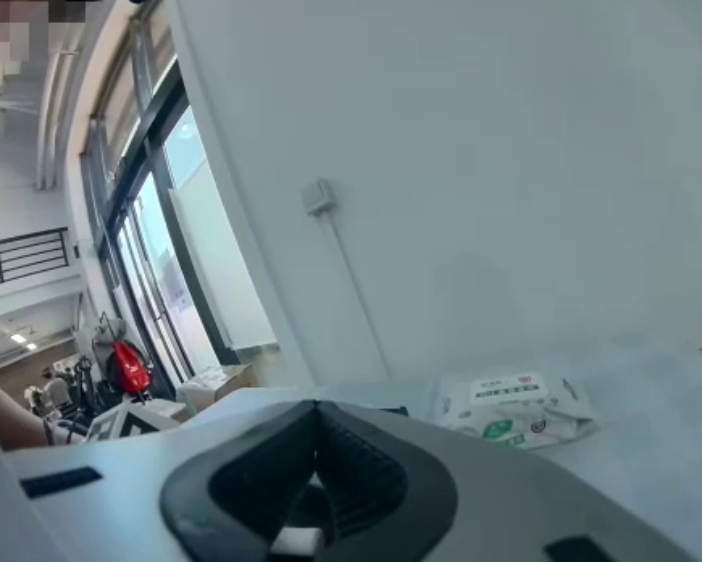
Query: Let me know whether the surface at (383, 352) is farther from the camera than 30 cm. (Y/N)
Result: Y
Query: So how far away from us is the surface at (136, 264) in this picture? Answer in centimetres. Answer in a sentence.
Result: Seen from the camera, the surface at (136, 264) lies at a depth of 197.7 cm.
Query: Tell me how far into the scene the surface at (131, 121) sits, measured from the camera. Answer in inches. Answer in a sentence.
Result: Relative to the camera, the surface at (131, 121) sits at a depth of 70.7 in.
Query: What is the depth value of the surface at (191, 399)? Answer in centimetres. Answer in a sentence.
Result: The surface at (191, 399) sits 107.0 cm from the camera.
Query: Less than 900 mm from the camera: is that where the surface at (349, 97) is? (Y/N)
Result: Y
